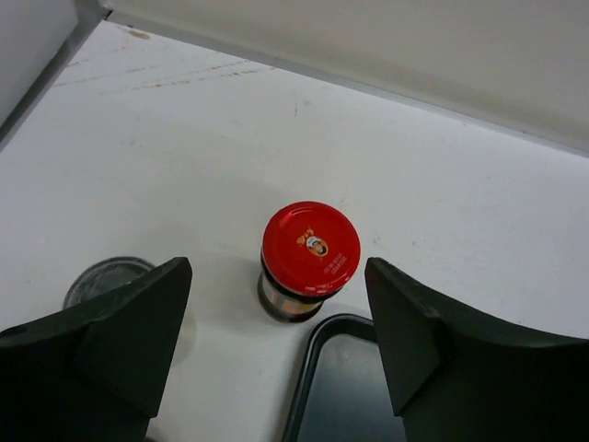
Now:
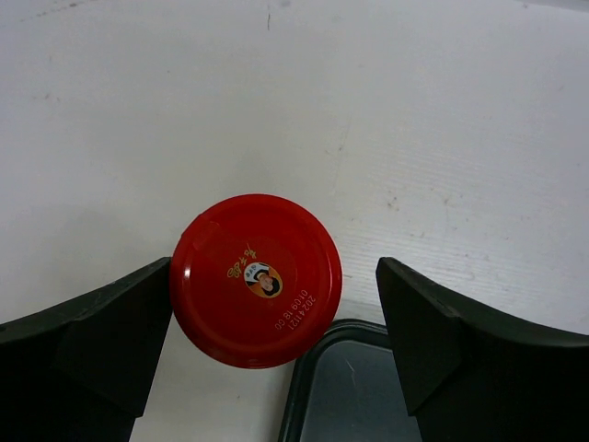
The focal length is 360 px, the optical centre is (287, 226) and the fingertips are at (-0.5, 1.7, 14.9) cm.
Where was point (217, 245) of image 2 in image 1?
[288, 225]
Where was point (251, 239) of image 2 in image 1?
[311, 224]
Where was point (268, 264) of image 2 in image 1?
[320, 238]
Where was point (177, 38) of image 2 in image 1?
[230, 115]
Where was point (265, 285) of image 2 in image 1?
[318, 249]
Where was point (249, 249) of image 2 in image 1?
[310, 229]
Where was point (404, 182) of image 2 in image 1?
[385, 228]
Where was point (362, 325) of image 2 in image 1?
[354, 318]
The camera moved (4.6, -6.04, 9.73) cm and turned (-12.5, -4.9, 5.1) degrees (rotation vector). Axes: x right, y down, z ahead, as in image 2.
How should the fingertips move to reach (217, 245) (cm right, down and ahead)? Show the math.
Same point in image 1: (288, 225)
Lens distortion: small
Corrected for the turn = (288, 225) rotated by (12.5, 4.9, -5.1) degrees = (316, 144)
Disparity in y = 144 - 245 = -101 px
Pixels from centre = 144 - 226 = -82 px
Depth = (focal length × move down - pixels from centre × move ahead) / disparity = (360 × (-6.04) - (-82) × 9.73) / (-101) = (-2174.4 - (-797.86)) / (-101) = -1376.54 / (-101) = 13.6 cm
Right of the camera = (x - centre x) × depth / focal length = (217 - 287) × 13.6 / 360 = -2.6 cm
Down from the camera = (y - centre y) × depth / focal length = (245 - 226) × 13.6 / 360 = 0.7 cm
From the fingertips = (right, down, depth) - fingertips = (-2.6, 0.7, 13.6) - (-0.5, 1.7, 14.9) = (-2.1, -1.0, -1.3) cm
Between the fingers? maybe
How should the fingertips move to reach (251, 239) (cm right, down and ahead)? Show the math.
Same point in image 1: (311, 224)
Lens distortion: small
Corrected for the turn = (311, 224) rotated by (12.5, 4.9, -5.1) degrees = (339, 140)
Disparity in y = 140 - 239 = -99 px
Pixels from centre = 140 - 226 = -86 px
Depth = (focal length × move down - pixels from centre × move ahead) / disparity = (360 × (-6.04) - (-86) × 9.73) / (-99) = (-2174.4 - (-836.78)) / (-99) = -1337.62 / (-99) = 13.5 cm
Right of the camera = (x - centre x) × depth / focal length = (251 - 287) × 13.5 / 360 = -1.4 cm
Down from the camera = (y - centre y) × depth / focal length = (239 - 226) × 13.5 / 360 = 0.5 cm
From the fingertips = (right, down, depth) - fingertips = (-1.4, 0.5, 13.5) - (-0.5, 1.7, 14.9) = (-0.9, -1.2, -1.4) cm
Between the fingers? no
